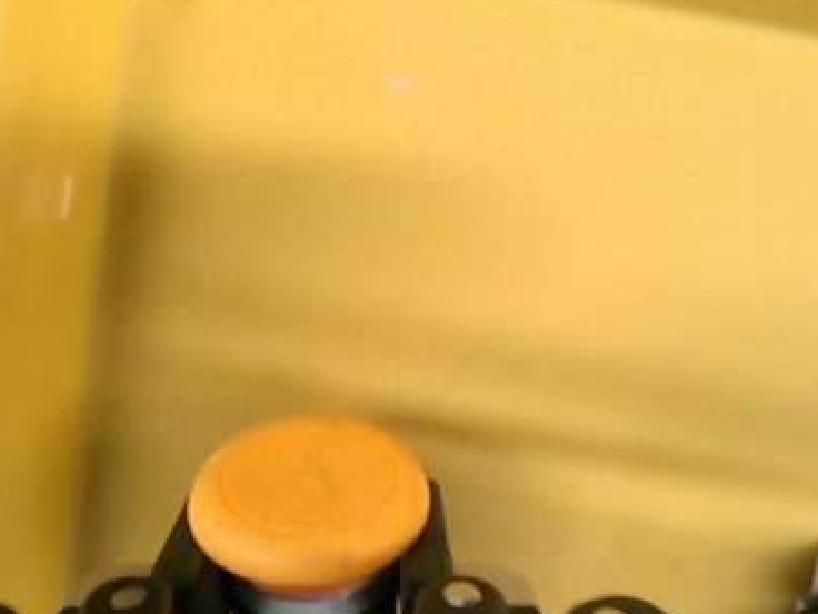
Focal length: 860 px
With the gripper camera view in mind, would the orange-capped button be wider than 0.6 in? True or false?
True.
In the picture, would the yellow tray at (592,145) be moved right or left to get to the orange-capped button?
Left.
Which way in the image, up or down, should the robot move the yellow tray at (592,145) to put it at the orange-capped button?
Down.
